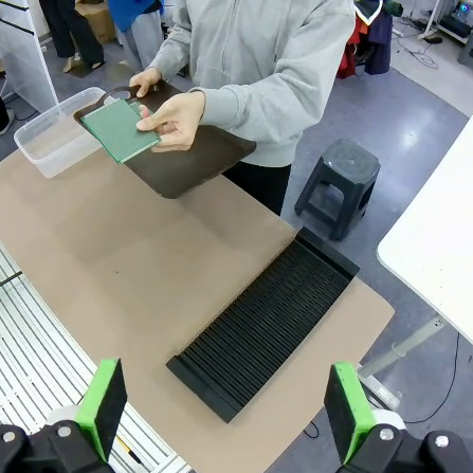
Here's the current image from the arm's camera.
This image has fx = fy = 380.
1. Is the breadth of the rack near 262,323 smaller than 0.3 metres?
Yep.
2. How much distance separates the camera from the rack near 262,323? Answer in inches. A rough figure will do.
33 inches.
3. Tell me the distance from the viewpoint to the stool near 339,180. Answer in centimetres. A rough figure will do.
174 centimetres.
